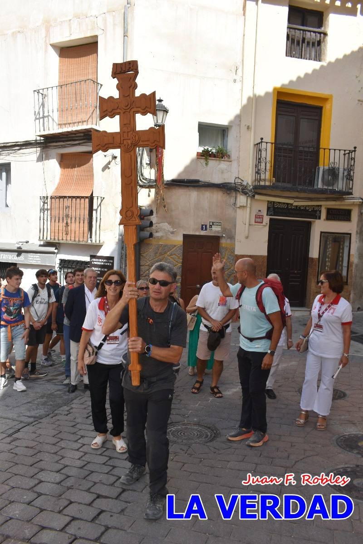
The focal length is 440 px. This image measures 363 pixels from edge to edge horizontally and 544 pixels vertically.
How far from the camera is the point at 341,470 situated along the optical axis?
4.09m

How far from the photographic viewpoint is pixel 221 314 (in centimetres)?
620

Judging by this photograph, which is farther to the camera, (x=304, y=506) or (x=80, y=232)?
(x=80, y=232)

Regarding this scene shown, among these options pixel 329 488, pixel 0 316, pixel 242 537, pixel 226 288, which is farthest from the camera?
pixel 0 316

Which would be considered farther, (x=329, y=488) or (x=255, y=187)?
(x=255, y=187)

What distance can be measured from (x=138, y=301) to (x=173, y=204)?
348 inches

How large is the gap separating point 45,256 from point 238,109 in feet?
23.9

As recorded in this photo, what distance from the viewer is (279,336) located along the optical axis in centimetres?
445

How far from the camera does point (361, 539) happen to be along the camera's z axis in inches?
123

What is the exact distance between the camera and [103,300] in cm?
451

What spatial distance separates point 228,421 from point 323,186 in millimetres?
9756

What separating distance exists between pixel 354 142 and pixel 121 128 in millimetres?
11583

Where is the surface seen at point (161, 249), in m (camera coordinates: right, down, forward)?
(-0.56, -0.62, 12.19)

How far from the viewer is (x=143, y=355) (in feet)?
11.6

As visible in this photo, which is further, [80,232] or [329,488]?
[80,232]

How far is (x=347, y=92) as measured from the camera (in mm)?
13258

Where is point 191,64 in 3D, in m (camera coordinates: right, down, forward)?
(0.27, -5.77, 12.14)

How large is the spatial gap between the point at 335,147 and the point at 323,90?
66.6 inches

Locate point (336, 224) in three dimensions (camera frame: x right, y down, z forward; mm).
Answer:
(4736, -1454, 13430)

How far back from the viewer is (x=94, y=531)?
3219mm

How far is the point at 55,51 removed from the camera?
531 inches

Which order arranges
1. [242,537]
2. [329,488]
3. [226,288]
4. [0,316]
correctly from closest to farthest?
[242,537] → [329,488] → [226,288] → [0,316]

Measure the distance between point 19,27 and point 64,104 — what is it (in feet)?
10.6
